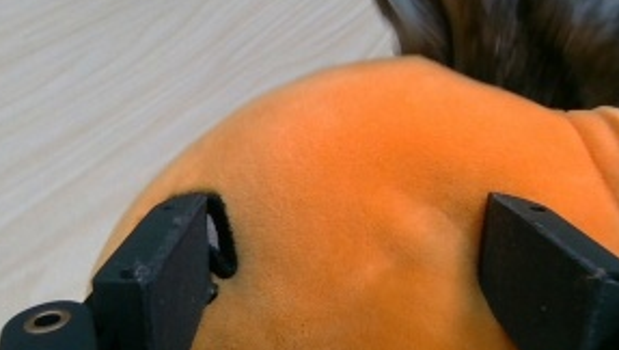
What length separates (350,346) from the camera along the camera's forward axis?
89mm

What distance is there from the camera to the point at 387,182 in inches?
3.82

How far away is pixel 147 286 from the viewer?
0.064 meters

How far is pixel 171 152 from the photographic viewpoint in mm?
245

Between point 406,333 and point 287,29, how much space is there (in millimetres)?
292

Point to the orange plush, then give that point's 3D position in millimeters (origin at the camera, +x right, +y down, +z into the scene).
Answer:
[387,238], at (16, 13, 94)

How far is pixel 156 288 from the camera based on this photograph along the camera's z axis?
0.066 m

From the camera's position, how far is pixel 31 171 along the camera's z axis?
9.02 inches

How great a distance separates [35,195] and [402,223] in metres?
0.193

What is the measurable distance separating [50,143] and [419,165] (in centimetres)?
21.6

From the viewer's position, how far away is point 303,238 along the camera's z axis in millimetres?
94

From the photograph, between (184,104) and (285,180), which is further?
(184,104)

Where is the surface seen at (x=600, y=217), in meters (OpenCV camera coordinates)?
(0.060, 0.009, 0.096)

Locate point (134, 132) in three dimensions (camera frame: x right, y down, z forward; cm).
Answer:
(-9.5, -2.3, 25.4)

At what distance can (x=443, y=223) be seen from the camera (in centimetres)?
9.6

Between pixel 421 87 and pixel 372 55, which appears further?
pixel 372 55

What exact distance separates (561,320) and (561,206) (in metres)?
0.031

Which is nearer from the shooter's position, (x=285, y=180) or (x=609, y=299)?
(x=609, y=299)
